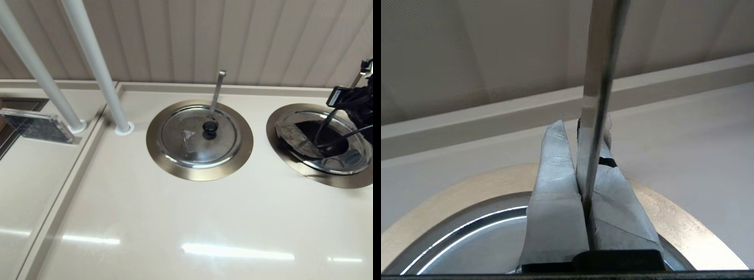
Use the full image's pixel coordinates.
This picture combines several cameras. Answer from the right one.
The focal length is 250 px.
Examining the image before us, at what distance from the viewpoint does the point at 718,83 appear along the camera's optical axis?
0.277m

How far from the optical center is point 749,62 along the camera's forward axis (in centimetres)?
27.2

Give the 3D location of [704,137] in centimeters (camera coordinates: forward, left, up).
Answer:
(24.6, -13.1, 0.2)

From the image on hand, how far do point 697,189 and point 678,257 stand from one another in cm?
7.0

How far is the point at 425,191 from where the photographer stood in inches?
8.23

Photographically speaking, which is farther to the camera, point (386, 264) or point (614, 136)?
point (614, 136)

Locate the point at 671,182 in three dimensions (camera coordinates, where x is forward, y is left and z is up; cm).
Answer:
(21.9, -8.9, -3.6)

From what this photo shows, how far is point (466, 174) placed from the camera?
220mm

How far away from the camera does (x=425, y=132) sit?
0.217 m

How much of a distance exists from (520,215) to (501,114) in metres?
0.093

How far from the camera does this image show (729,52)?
29.0 cm

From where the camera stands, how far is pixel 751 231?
0.198 meters

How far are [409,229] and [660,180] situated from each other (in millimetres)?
204

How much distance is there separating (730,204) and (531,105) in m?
0.189

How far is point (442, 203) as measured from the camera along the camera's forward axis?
190mm

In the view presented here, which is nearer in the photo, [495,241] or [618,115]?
[495,241]
